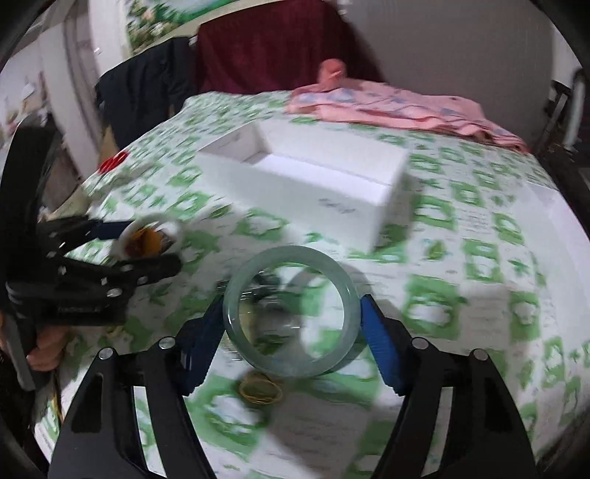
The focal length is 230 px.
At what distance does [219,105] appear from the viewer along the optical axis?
502mm

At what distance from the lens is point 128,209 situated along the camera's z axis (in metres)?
0.23

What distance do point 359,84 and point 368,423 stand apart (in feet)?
2.33

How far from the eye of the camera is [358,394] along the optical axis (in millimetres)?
95

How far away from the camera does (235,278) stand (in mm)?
115

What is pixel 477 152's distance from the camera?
0.841 ft

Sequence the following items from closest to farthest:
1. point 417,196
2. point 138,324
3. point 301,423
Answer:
point 301,423, point 138,324, point 417,196

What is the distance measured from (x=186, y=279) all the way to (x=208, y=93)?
665 mm

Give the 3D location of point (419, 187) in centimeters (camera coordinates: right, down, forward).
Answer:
(13.0, -5.6, 20.2)

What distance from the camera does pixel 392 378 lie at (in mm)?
62

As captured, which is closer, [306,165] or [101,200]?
[306,165]

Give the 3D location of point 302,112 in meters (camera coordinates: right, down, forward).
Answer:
(0.017, -0.232, 0.360)

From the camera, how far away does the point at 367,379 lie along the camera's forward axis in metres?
0.10

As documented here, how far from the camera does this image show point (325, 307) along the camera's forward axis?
0.436 ft

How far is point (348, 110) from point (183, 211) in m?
0.29

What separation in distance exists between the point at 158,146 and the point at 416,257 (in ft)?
1.55

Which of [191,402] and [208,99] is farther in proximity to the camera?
[208,99]

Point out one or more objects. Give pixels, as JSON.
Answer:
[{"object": "green bangle", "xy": [236, 317]}, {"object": "small gold ring", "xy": [260, 391]}]
